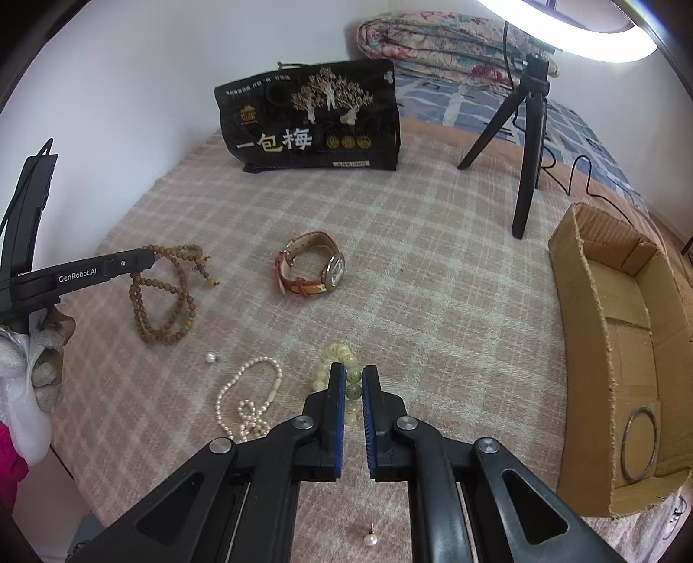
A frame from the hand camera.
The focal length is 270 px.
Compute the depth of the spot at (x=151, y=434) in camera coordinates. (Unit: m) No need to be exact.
0.16 m
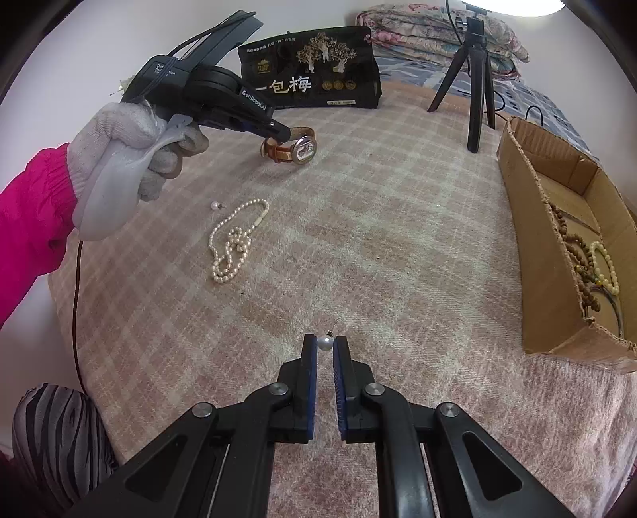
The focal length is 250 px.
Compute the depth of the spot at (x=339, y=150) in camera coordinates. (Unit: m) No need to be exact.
0.25 m
